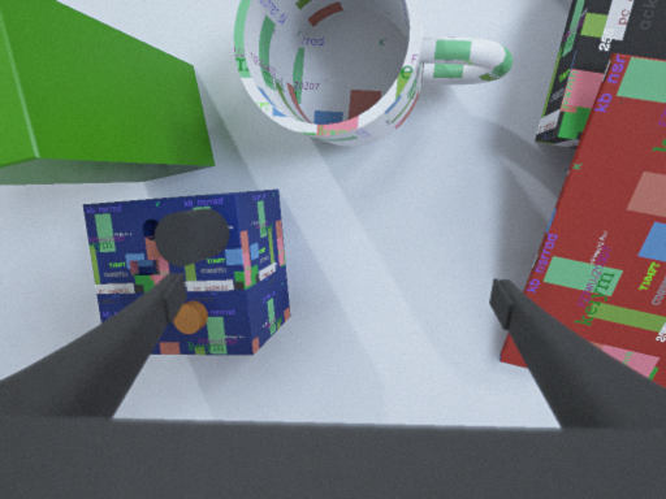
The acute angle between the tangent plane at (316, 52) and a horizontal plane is 0°.
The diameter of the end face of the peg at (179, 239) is 22 millimeters.
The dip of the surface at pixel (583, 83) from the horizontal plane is 0°.
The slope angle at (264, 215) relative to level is 90°.
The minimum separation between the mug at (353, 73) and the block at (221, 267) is 37 millimeters.
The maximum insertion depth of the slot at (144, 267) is 6 millimeters.
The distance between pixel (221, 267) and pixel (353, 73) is 123 millimeters.
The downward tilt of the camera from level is 75°.
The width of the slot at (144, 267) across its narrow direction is 8 millimeters.
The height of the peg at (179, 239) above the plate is 24 millimeters.
